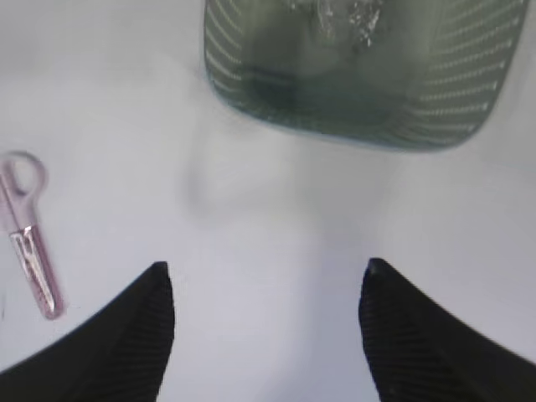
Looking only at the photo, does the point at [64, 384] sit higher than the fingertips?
no

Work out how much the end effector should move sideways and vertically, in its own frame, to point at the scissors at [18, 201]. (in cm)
17.3 centimeters left; 5.9 centimeters down

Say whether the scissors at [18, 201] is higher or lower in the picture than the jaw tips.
higher

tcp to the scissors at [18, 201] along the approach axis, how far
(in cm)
approx. 16.8 centimeters

